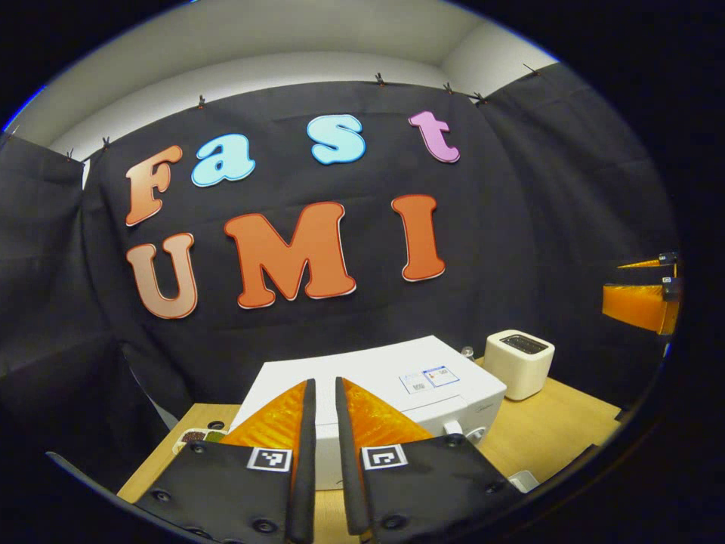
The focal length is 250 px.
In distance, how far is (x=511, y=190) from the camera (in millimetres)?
760

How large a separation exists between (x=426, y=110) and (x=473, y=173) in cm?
36.1

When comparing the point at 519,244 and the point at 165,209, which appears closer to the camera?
the point at 165,209

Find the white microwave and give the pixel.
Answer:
(376, 374)

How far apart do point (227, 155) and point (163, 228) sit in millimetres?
346

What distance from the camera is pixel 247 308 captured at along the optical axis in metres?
0.637

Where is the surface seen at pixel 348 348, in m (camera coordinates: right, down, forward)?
(-0.037, 0.271, 0.718)

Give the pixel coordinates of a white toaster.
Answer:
(518, 363)

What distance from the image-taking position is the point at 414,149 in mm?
747

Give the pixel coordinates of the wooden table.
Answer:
(550, 431)

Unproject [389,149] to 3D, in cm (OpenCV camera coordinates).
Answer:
(11.1, -46.8, 72.9)

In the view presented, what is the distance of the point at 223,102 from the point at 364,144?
61.2 cm

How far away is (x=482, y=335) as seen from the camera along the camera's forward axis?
794 mm

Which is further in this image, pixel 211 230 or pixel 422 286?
pixel 422 286

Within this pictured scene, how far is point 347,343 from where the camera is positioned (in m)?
0.714

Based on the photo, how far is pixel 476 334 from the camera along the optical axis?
31.19 inches

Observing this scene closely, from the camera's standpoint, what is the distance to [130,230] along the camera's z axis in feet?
1.736

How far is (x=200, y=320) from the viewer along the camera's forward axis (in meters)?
0.609

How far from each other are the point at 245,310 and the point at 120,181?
787mm

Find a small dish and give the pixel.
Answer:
[195,437]

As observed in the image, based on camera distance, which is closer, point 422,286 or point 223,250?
point 223,250
